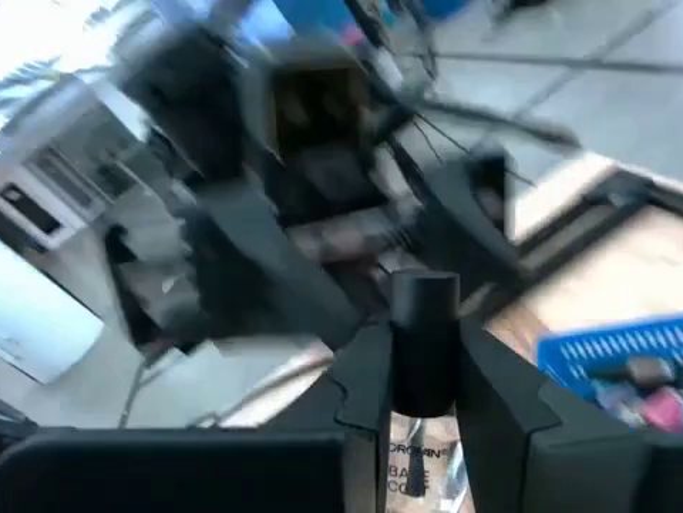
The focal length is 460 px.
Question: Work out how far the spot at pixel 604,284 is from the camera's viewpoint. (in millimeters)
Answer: 466 millimeters

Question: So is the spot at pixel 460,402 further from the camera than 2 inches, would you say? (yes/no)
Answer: yes

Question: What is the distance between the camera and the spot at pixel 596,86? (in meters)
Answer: 2.524 meters

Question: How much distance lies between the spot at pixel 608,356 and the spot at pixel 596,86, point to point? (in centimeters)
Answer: 270.6 centimeters

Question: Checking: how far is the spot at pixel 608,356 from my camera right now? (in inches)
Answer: 14.7 inches

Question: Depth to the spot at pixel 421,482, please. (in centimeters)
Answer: 10.0 centimeters

